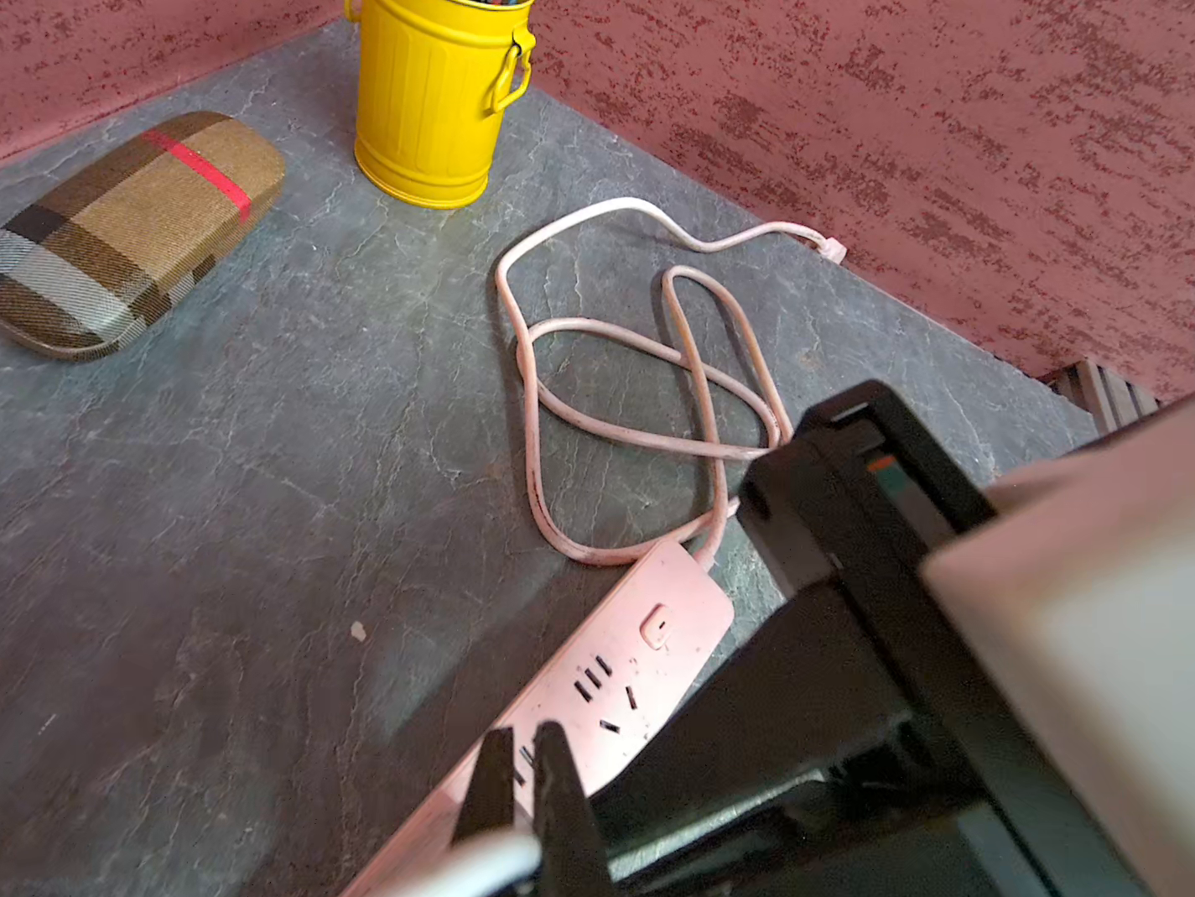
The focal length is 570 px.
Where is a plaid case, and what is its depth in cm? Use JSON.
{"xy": [95, 261], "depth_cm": 23.9}
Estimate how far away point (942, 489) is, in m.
0.091
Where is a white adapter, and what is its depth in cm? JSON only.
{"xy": [626, 666], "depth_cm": 21.7}
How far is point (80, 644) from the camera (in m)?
0.196
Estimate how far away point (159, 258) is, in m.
0.255
